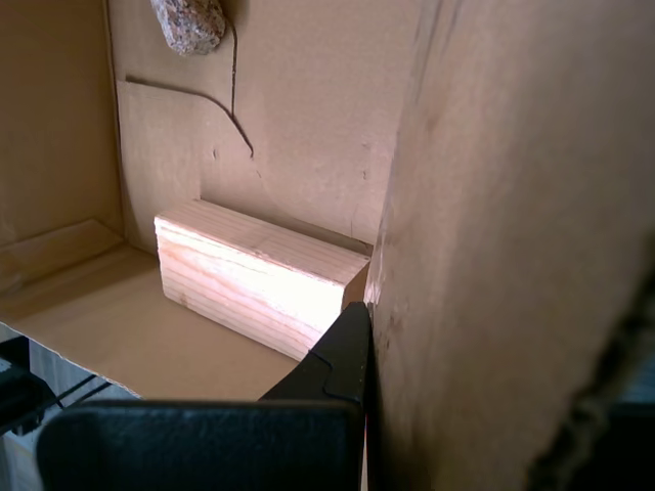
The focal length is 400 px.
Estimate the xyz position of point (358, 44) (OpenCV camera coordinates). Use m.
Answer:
(0.012, -0.104, 0.201)

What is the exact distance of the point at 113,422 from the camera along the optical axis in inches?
1.32

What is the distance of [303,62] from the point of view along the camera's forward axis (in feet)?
0.707

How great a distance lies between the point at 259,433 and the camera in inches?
1.34

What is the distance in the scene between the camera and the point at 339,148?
0.219m

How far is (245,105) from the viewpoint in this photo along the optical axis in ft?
0.781

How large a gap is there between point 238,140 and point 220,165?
0.022 meters

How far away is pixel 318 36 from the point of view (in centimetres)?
20.8

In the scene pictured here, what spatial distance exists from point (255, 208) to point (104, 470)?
224 millimetres

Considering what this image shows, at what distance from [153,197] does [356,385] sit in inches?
10.53

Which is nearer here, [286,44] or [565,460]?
[565,460]

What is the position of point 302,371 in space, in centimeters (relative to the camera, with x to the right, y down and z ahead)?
(-0.5, 2.0, 6.5)

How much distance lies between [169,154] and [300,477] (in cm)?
27.1

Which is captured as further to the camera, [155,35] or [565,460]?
[155,35]

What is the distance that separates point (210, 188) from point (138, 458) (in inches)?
9.57

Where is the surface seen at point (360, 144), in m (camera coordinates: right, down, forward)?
(0.014, -0.056, 0.213)

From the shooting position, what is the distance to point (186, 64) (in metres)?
0.248

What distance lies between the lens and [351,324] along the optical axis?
8.7cm

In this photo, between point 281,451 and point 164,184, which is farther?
point 164,184

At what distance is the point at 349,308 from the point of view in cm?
10.0
